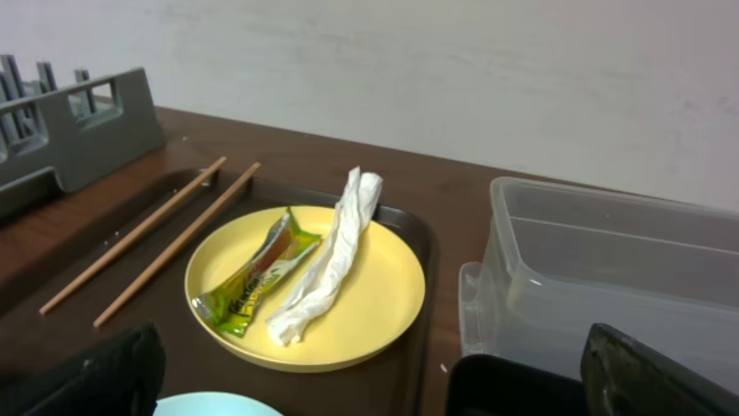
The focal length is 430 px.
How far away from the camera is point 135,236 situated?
0.366 meters

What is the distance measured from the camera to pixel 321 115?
61.7 centimetres

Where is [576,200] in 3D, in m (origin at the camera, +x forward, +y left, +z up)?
(0.333, -0.162, 0.006)

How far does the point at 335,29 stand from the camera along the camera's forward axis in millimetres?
556

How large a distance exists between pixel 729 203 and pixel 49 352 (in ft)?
2.478

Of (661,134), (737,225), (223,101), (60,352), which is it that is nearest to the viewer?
(60,352)

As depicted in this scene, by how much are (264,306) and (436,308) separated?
0.448ft

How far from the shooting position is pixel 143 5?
58.9 cm

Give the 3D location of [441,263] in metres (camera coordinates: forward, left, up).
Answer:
(0.400, -0.068, -0.052)

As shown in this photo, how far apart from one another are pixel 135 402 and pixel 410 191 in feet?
1.454

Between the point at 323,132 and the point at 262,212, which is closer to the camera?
the point at 262,212

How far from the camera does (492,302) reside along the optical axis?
0.982 feet

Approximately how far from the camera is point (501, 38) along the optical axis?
52.2cm

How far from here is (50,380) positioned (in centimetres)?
7.0

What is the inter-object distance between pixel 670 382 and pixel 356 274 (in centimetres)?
30.2

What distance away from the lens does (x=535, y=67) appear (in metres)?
0.530

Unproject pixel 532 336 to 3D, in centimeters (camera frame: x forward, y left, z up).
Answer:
(25.4, -9.8, -7.7)

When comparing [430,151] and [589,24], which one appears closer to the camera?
[589,24]

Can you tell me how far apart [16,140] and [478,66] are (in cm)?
50.1

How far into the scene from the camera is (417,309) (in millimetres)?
315

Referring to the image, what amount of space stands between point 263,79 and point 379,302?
409 mm

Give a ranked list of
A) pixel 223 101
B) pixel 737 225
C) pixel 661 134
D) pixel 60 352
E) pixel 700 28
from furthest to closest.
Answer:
pixel 223 101, pixel 661 134, pixel 700 28, pixel 737 225, pixel 60 352

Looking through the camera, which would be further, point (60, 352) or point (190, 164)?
point (190, 164)
